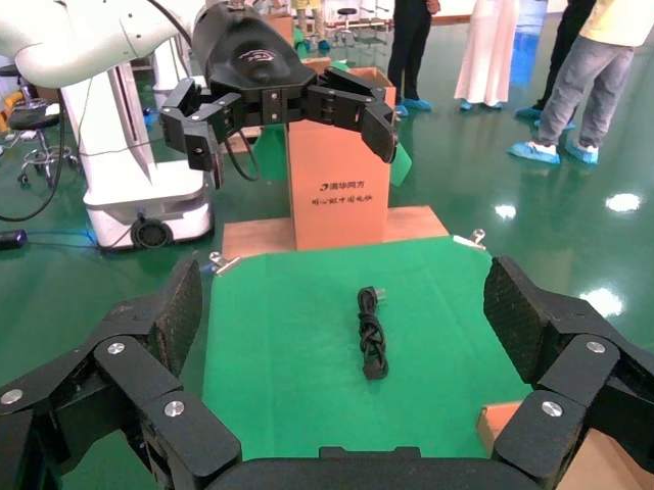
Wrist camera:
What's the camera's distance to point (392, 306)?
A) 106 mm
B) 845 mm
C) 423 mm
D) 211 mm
B)
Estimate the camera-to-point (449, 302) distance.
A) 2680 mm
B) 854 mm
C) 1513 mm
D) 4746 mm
B)
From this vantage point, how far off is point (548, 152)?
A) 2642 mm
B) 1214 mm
A)
